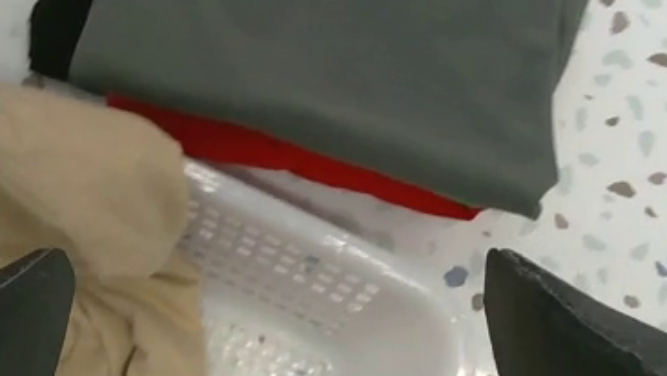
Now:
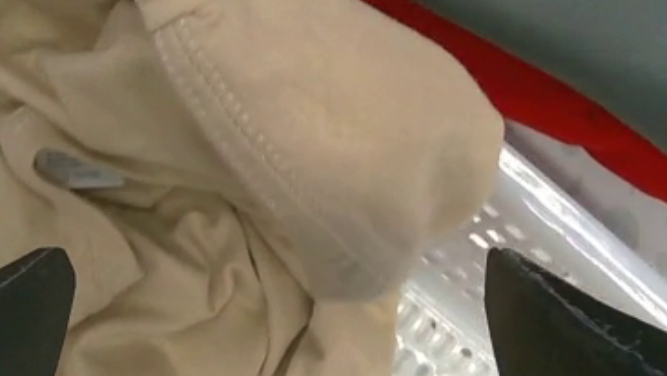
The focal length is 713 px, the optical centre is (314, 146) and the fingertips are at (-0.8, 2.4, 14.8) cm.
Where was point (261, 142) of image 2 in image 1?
[35, 184]
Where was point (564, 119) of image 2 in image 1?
[261, 152]
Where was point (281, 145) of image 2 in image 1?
[46, 183]
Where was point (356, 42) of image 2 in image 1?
[76, 121]
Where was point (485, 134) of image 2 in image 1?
[167, 156]
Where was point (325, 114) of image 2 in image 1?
[68, 161]
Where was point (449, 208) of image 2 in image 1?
[166, 205]
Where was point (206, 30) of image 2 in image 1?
out of view
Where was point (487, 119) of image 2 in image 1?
[166, 148]
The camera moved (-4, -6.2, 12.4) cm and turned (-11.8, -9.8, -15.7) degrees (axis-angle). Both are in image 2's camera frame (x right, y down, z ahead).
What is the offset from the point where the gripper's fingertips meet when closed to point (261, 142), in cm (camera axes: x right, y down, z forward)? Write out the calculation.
Match in image 1: (35, 184)
Lens distortion: small
Without the rotation = (35, 184) rotated by (11.8, 9.8, 15.7) degrees = (183, -19)
Disparity in y = -19 - 142 = -161 px
Pixels from centre = -19 - 146 = -165 px
Depth = (focal length * move down - pixels from centre * move ahead) / disparity = (713 * (-6.2) - (-165) * 12.4) / (-161) = (-4420.6 - (-2046)) / (-161) = -2374.6 / (-161) = 14.7 cm
Right of the camera = (x - centre x) * depth / focal length = (261 - 314) * 14.7 / 713 = -1.1 cm
Down from the camera = (y - centre y) * depth / focal length = (142 - 146) * 14.7 / 713 = -0.1 cm
Offset = (right, down, depth) - fingertips = (-1.1, -0.1, 14.7) - (-0.8, 2.4, 14.8) = (-0.3, -2.5, -0.1) cm
Would the fingertips close on that exact spot? no
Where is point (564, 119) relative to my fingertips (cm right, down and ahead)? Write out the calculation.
Match in image 1: (261, 152)
Lens distortion: small
Without the rotation = (261, 152) rotated by (11.8, 9.8, 15.7) degrees = (403, 7)
Disparity in x = 403 - 564 = -161 px
Pixels from centre = 403 - 314 = 89 px
Depth = (focal length * move right - pixels from centre * move ahead) / disparity = (713 * (-4) - 89 * 12.4) / (-161) = (-2852 - 1103.6) / (-161) = -3955.6 / (-161) = 24.6 cm
Right of the camera = (x - centre x) * depth / focal length = (564 - 314) * 24.6 / 713 = 8.6 cm
Down from the camera = (y - centre y) * depth / focal length = (119 - 146) * 24.6 / 713 = -0.9 cm
Offset = (right, down, depth) - fingertips = (8.6, -0.9, 24.6) - (-0.8, 2.4, 14.8) = (9.4, -3.3, 9.8) cm
Would the fingertips close on that exact spot? no
